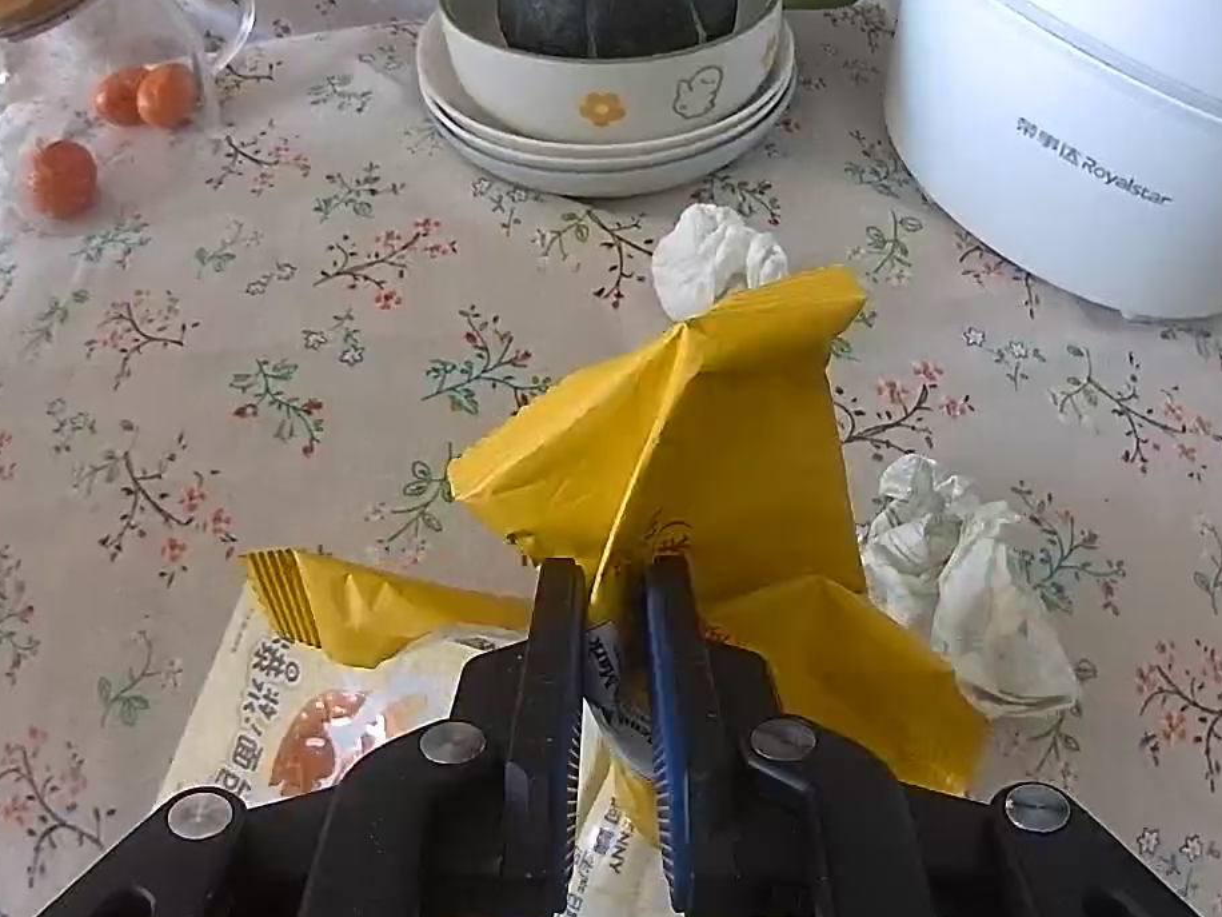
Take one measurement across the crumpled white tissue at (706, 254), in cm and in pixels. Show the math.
Actual span ≈ 4.3 cm
Opposite edges: (651, 279), (760, 231)
Span in pixels = sqrt((760 - 651)^2 + (279 - 231)^2) = 119 px
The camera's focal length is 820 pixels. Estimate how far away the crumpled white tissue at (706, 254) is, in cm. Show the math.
Distance from the camera = focal length * actual span / span in pixels = 820 * 4.3 / 119 = 29.6 cm
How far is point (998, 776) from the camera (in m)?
0.20
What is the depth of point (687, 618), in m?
0.10
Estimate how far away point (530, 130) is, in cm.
32.1
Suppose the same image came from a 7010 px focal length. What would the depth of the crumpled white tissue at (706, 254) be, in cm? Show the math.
Distance from the camera = focal length * actual span / span in pixels = 7010 * 4.3 / 119 = 253.3 cm
